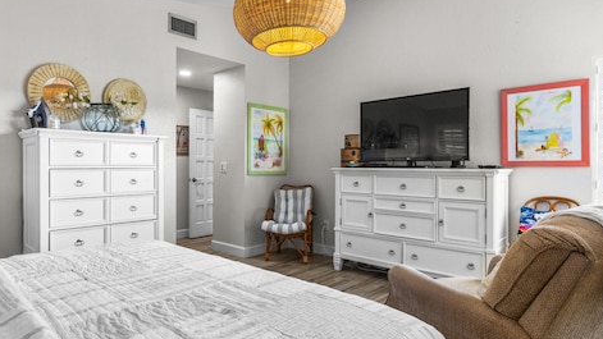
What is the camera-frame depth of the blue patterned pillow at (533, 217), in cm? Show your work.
Edge pixels: (517, 236), (547, 210)
Physical span across the line of sight ~ 31.7 cm
Span in the image = sqrt((547 - 517)**2 + (236 - 210)**2) = 40 px
Focal length ~ 380 px
Depth = focal length * physical span / span in the image = 380 * 31.7 / 40 = 301.1 cm
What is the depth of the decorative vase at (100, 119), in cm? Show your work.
Edge pixels: (79, 118), (121, 118)
Physical span across the line of sight ~ 33.7 cm
Span in the image = 121 - 79 = 42 px
Depth = focal length * physical span / span in the image = 380 * 33.7 / 42 = 304.9 cm
